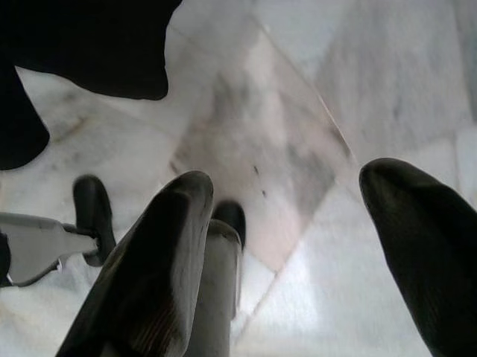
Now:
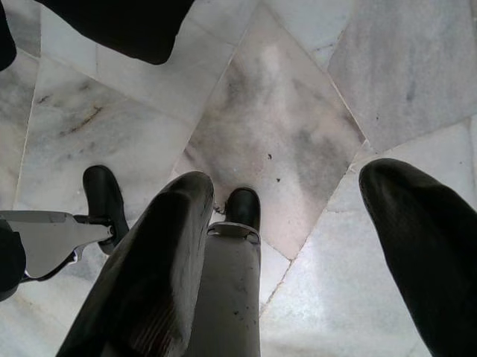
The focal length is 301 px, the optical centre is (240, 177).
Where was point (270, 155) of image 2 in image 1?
[255, 168]
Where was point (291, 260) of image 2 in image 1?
[276, 273]
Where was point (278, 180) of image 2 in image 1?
[263, 193]
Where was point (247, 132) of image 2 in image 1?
[233, 144]
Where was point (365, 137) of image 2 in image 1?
[351, 151]
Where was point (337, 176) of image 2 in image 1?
[322, 189]
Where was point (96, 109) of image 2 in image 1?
[80, 120]
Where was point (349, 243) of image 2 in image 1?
[335, 256]
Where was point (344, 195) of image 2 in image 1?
[330, 209]
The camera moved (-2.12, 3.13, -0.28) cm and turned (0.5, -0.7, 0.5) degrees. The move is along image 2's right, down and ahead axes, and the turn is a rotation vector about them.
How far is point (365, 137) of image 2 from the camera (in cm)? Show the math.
In image 1: (351, 151)
Lens distortion: small
Without the rotation = (351, 151) rotated by (-0.5, 0.7, -0.5) degrees = (355, 153)
Shift in y = 153 − 137 = 16 px
Pixels from centre = 153 − 177 = -24 px
Depth = (focal length × move down − pixels from centre × move ahead) / shift = (301 × 3.13 − (-24) × (-0.28)) / 16 = (942.13 − 6.72) / 16 = 935.41 / 16 = 58.5 cm
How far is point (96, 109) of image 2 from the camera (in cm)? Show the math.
In image 1: (80, 120)
Lens distortion: small
Without the rotation = (80, 120) rotated by (-0.5, 0.7, -0.5) degrees = (84, 124)
Shift in y = 124 − 109 = 15 px
Pixels from centre = 124 − 177 = -53 px
Depth = (focal length × move down − pixels from centre × move ahead) / shift = (301 × 3.13 − (-53) × (-0.28)) / 15 = (942.13 − 14.84) / 15 = 927.29 / 15 = 61.8 cm
